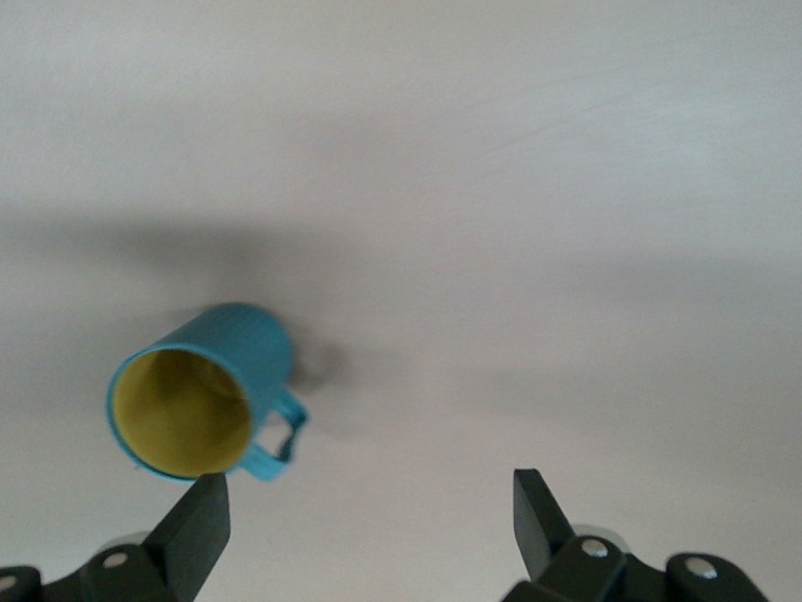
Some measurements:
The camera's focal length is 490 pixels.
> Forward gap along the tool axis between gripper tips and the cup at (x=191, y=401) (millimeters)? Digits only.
150
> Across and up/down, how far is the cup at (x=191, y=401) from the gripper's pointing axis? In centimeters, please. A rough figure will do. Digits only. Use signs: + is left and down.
[13, 2]
